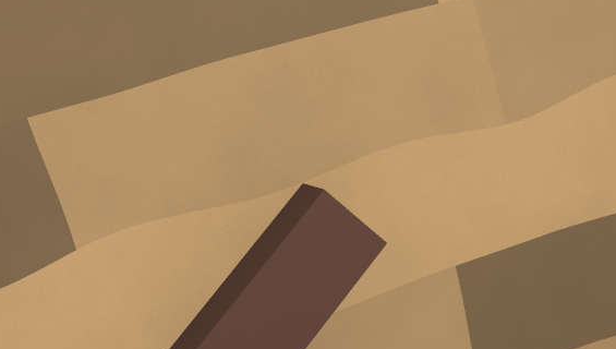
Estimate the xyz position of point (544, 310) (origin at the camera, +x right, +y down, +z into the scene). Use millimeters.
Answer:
(87, 50, 268)

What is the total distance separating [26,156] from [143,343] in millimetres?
69

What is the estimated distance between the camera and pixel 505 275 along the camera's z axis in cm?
26.3

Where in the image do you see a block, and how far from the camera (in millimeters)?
(272, 303), 214 millimeters

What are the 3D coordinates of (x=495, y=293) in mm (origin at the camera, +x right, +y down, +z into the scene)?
(68, 43, 262)

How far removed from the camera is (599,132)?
0.269 metres

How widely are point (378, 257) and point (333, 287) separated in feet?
0.119

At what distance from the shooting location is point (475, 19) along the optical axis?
0.835 feet

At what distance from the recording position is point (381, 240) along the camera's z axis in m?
0.222

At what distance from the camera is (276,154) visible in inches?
9.42

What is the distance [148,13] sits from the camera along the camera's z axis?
226 mm

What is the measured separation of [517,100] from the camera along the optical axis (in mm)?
260

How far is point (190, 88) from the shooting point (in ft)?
0.757

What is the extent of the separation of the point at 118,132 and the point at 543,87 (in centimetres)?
15.1
